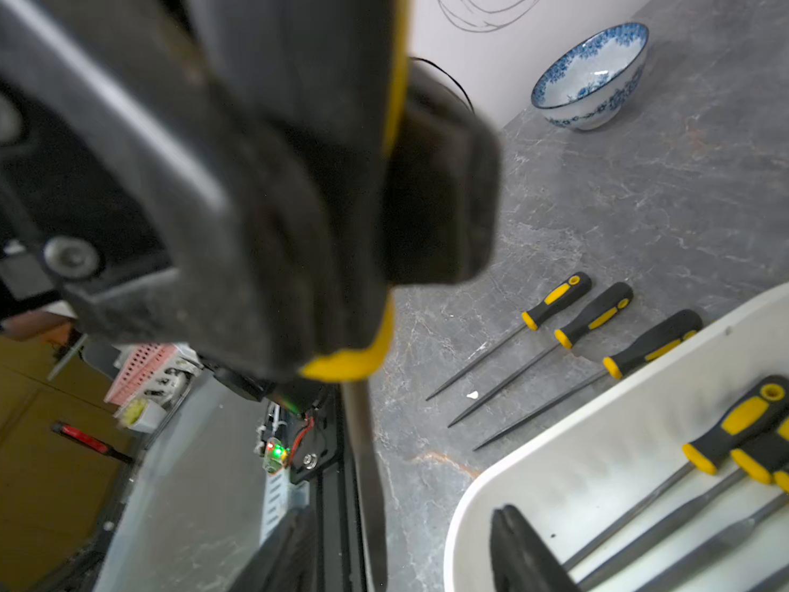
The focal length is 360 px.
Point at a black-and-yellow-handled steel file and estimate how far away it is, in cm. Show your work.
Location: (570, 290)
Endpoints: (425, 399), (588, 277)
Apparent size = sqrt((588 - 425)**2 + (399 - 277)**2) = 204 px
Real size ~ 17.5 cm
Distance = focal length * real size / apparent size = 360 * 17.5 / 204 = 30.9 cm
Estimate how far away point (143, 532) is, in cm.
53.9
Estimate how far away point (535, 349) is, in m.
0.304
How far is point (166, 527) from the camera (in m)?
0.506
